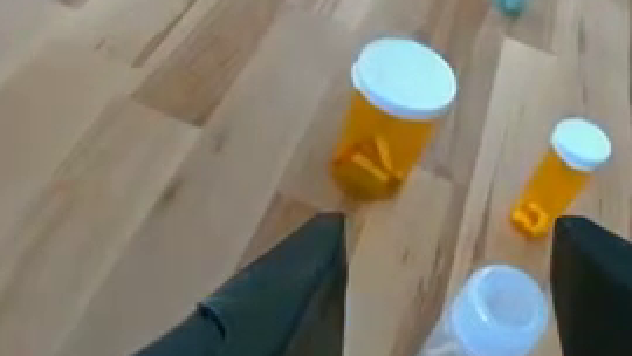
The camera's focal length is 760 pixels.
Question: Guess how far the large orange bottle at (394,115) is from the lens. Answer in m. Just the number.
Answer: 0.320

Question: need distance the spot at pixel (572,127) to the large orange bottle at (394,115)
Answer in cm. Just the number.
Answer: 8.5

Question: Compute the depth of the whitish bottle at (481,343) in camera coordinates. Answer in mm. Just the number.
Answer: 262

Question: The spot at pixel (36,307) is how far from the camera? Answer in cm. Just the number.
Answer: 29.3

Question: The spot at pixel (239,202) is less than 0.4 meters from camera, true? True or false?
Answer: true

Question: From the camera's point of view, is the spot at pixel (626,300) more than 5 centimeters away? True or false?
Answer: true

